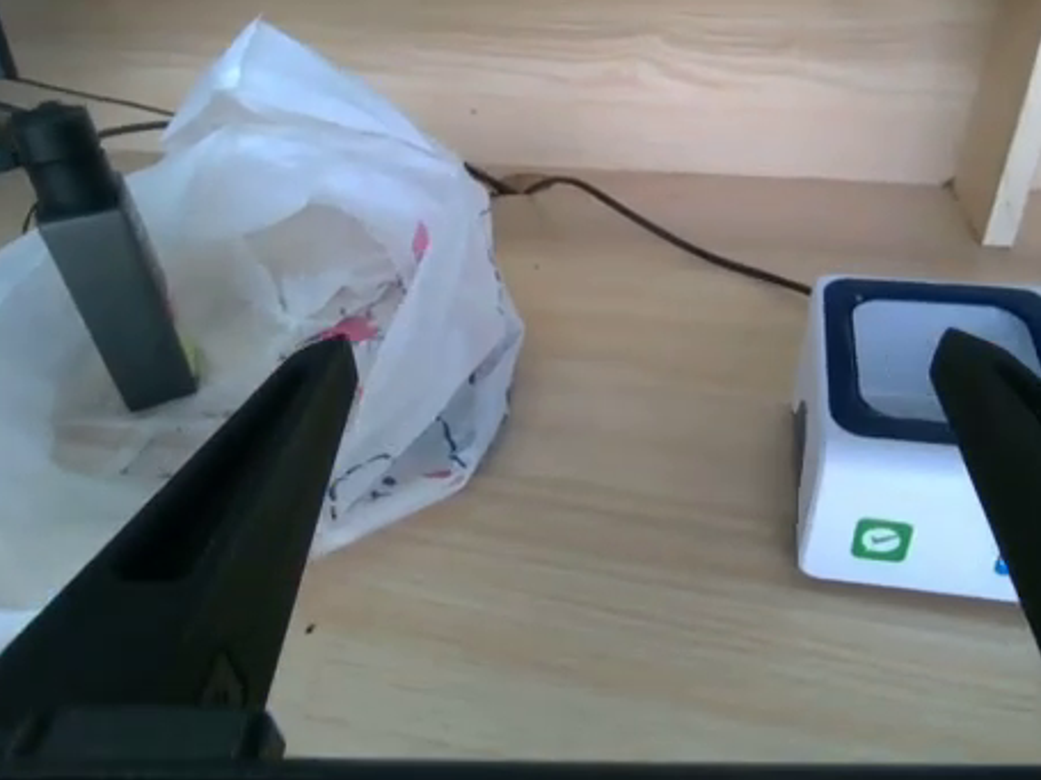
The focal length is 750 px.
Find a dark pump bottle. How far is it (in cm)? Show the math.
Location: (106, 264)
Edges: (41, 103), (159, 404)
Size in pixels = √((159 − 41)² + (404 − 103)²) = 323 px
True size ≈ 12.9 cm
Distance = focal length × true size ÷ size in pixels = 750 × 12.9 ÷ 323 = 30.0 cm
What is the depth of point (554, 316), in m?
0.420
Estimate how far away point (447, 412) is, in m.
0.330
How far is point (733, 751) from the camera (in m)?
0.225
